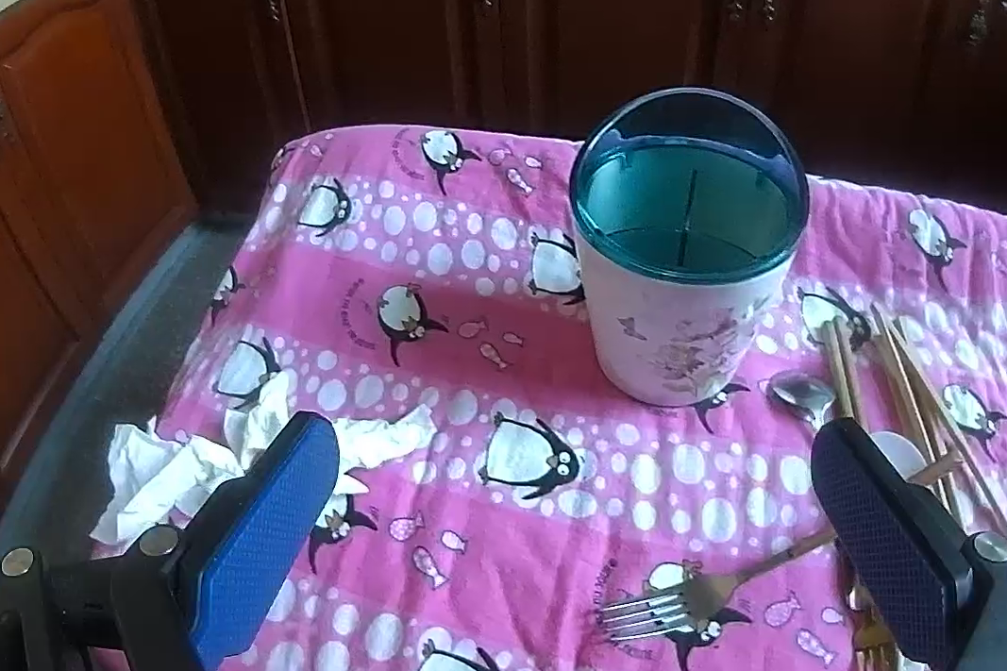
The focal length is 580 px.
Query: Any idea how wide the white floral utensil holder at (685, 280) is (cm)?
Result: ~11.2 cm.
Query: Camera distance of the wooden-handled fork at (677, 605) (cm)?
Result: ~23.8 cm.
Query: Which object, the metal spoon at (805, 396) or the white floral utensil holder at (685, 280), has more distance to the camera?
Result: The metal spoon.
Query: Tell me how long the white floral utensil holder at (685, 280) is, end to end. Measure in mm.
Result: ~170 mm.
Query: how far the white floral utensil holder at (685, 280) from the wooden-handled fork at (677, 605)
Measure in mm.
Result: ~154 mm.
